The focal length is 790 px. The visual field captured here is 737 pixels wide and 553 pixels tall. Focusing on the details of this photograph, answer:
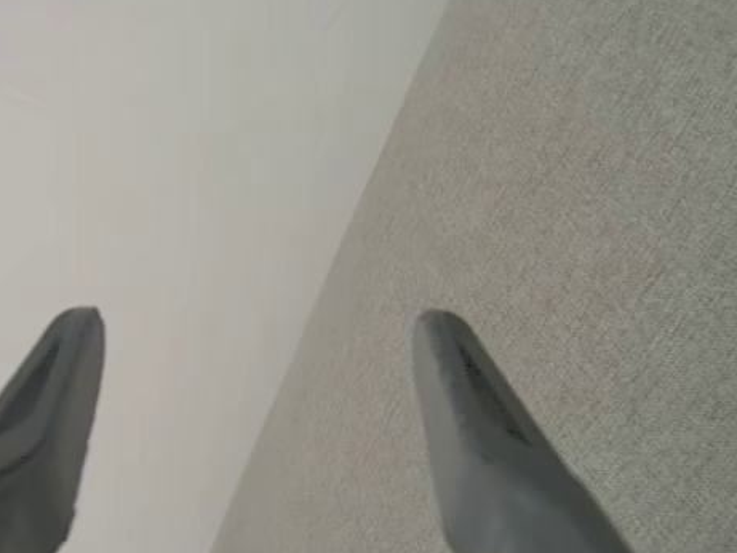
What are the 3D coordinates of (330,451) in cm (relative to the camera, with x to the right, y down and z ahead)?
(-2.0, 8.4, 39.4)

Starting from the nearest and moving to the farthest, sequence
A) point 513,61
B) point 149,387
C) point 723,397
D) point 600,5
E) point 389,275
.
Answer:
point 723,397 → point 600,5 → point 513,61 → point 389,275 → point 149,387

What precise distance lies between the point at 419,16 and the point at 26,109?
328 millimetres

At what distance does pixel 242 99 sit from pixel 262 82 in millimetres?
23

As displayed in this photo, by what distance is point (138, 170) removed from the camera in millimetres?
654

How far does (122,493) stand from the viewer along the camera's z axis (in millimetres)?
847

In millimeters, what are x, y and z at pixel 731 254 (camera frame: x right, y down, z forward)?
(83, -6, 198)

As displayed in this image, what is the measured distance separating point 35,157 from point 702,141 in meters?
0.56

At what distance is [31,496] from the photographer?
83 mm

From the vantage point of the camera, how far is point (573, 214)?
0.830 ft

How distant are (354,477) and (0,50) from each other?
0.44m

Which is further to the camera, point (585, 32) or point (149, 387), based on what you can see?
point (149, 387)

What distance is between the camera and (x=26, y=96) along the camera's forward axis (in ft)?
1.97

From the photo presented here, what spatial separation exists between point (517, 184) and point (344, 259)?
19.7 centimetres

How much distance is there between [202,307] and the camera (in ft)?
2.42

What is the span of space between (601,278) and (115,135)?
1.630 feet

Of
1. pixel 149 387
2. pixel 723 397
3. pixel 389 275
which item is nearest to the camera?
pixel 723 397

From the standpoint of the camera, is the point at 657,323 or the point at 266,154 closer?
the point at 657,323

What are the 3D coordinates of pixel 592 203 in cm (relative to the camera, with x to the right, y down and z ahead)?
(6.5, -2.2, 24.5)

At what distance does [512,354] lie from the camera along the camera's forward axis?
0.27 m

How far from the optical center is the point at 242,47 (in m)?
0.61

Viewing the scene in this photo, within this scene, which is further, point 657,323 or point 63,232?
point 63,232

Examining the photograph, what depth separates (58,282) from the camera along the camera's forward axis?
0.70 m
